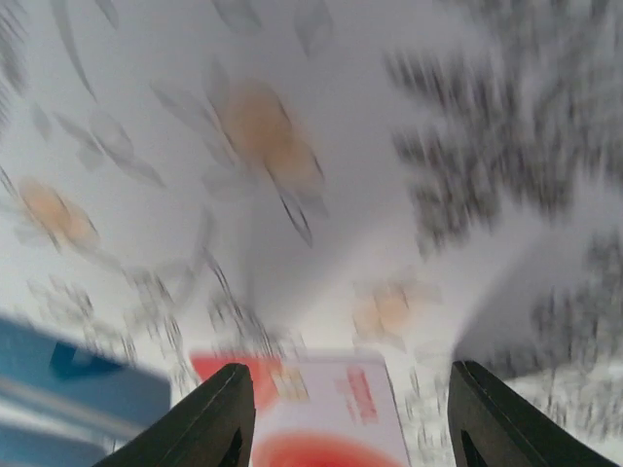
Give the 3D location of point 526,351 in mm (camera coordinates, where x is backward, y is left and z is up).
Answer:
(-83, -45, -25)

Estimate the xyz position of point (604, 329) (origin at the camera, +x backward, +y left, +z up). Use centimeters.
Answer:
(-7.5, -5.6, -1.8)

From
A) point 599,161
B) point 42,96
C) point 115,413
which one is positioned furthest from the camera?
point 115,413

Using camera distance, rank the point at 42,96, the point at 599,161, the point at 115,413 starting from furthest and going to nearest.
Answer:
the point at 115,413 > the point at 42,96 > the point at 599,161

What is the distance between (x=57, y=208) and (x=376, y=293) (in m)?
0.073

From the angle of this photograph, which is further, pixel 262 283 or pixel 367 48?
pixel 262 283

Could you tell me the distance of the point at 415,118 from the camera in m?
0.064

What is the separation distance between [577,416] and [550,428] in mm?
41

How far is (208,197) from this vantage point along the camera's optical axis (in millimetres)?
84

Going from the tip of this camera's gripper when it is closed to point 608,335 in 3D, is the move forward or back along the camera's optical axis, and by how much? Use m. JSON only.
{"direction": "back", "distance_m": 0.019}

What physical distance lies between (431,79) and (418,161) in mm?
13

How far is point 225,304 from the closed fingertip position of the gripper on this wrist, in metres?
0.036

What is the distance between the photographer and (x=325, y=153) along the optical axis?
0.072m

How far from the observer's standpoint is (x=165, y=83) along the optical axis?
74mm

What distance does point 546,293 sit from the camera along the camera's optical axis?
7.4cm

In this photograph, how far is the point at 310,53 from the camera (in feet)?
0.210

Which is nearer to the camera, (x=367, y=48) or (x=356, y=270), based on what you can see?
(x=367, y=48)

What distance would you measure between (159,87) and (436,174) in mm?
50

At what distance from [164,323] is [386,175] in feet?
0.238

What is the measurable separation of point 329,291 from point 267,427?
61 mm

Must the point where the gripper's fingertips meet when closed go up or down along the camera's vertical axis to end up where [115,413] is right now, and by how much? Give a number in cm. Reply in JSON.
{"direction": "down", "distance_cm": 2.5}

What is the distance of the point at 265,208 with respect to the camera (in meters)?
0.082

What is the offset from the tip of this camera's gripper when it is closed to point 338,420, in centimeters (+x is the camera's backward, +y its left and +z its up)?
(-1.9, 0.3, -1.7)

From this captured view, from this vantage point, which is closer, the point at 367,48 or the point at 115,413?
the point at 367,48

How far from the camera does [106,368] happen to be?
5.13 inches

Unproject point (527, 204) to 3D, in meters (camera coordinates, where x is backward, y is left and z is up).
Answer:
(-0.066, -0.036, 0.005)

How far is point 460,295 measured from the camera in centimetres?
8.0
